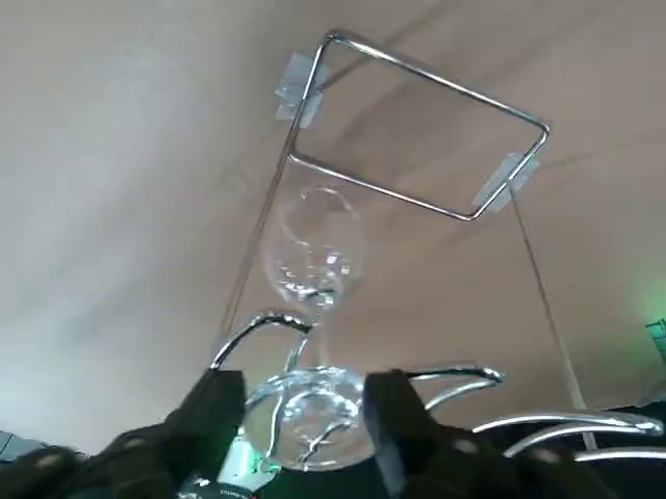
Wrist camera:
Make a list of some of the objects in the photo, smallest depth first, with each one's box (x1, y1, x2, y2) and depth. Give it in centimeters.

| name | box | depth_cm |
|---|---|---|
| clear tape piece | [275, 52, 330, 129] | 32.1 |
| clear tape piece | [472, 153, 540, 212] | 35.5 |

